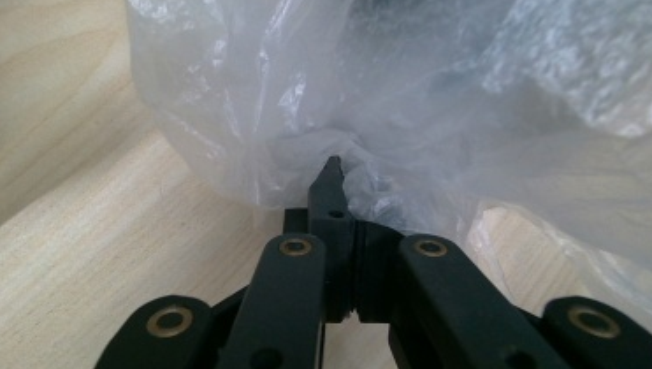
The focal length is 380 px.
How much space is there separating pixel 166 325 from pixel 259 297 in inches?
0.60

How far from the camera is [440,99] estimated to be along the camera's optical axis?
0.121 m

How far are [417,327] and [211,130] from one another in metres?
0.071

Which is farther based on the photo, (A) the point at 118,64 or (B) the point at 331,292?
(A) the point at 118,64

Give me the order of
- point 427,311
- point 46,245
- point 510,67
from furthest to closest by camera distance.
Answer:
point 510,67 > point 46,245 > point 427,311

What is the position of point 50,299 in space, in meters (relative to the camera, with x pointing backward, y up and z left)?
(-0.098, -0.031, 0.073)

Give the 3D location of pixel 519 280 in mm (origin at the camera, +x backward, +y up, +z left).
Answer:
(-128, -32, -64)

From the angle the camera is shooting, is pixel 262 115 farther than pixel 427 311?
Yes

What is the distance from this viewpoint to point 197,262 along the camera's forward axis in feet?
0.354

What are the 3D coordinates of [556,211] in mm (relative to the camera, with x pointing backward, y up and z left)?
(-125, -9, -74)

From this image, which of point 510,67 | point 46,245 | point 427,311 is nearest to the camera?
point 427,311

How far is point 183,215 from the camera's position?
11.0 centimetres

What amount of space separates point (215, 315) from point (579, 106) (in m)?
0.134

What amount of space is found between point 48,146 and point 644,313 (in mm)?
185

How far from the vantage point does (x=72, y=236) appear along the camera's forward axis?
103 mm

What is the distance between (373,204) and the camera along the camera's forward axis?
0.304ft

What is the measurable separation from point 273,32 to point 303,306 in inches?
3.36

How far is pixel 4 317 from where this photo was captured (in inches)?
3.72

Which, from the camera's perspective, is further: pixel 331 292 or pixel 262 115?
pixel 262 115

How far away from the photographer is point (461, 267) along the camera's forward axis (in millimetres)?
70

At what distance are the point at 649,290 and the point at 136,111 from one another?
16.8 centimetres

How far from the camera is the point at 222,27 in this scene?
0.110 m

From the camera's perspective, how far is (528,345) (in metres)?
0.052
